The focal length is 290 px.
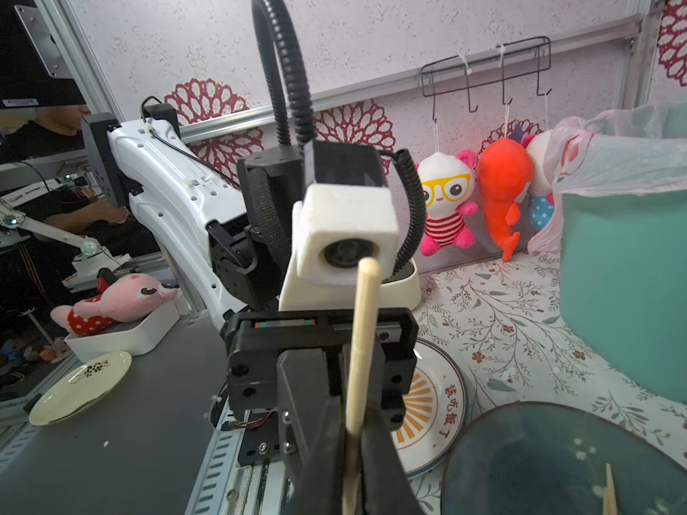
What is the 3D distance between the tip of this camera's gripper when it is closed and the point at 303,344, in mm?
47

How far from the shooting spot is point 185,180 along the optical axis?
294mm

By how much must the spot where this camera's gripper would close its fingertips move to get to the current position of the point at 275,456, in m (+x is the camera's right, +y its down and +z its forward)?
(-0.086, 0.175, 0.257)

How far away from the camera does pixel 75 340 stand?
61.5 centimetres

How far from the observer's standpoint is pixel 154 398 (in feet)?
1.65

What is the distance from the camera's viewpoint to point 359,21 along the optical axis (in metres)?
0.52

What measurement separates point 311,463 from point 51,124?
91.8cm

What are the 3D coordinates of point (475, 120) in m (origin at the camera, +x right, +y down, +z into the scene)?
(0.271, -0.262, 0.578)

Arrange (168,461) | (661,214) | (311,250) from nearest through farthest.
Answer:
(311,250)
(661,214)
(168,461)

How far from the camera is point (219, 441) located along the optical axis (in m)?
0.40

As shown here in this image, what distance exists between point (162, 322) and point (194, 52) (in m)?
0.52

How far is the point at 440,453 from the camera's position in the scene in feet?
0.98

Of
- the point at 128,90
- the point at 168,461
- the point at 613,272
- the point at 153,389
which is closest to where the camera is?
the point at 613,272

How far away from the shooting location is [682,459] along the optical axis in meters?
0.26

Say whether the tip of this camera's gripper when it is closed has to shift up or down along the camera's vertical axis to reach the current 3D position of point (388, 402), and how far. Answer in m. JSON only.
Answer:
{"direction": "down", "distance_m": 0.026}

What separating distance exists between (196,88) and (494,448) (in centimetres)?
70.7

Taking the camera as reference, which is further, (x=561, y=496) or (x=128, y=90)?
(x=128, y=90)

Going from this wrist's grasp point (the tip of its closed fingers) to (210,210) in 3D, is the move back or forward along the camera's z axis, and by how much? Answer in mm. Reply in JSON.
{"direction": "forward", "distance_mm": 183}

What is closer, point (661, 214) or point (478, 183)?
point (661, 214)

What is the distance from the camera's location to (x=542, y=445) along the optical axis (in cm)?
28.8

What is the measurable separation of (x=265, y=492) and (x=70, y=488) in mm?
280

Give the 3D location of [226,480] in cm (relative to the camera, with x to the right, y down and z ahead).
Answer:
(-13.9, 24.8, 35.3)

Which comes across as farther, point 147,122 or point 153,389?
point 153,389

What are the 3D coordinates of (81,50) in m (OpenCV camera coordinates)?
(-0.465, -0.343, 0.519)

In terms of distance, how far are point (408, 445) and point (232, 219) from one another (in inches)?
11.81

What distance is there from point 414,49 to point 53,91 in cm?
75.6

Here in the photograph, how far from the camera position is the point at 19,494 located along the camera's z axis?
40.8cm
